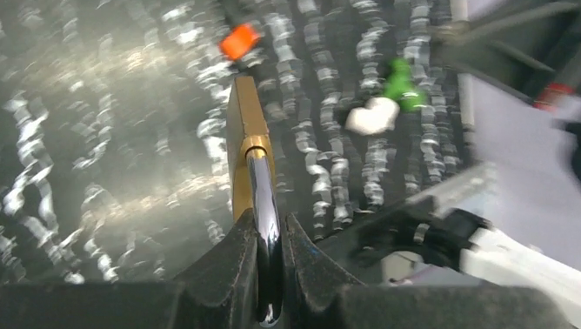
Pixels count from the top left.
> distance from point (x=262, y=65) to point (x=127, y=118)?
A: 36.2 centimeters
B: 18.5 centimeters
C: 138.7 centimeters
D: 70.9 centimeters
B: 18.5 centimeters
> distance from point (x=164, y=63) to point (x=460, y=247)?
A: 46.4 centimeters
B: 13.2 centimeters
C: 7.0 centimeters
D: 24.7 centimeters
A: 46.4 centimeters
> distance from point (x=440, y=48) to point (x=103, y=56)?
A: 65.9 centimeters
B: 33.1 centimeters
B: 33.1 centimeters
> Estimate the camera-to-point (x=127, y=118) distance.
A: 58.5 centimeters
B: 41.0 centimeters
B: 41.0 centimeters
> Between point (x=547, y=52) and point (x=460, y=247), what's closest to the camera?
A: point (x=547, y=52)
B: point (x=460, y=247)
A: point (x=547, y=52)
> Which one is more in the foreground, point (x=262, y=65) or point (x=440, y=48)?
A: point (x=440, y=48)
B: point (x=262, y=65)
A: point (x=440, y=48)
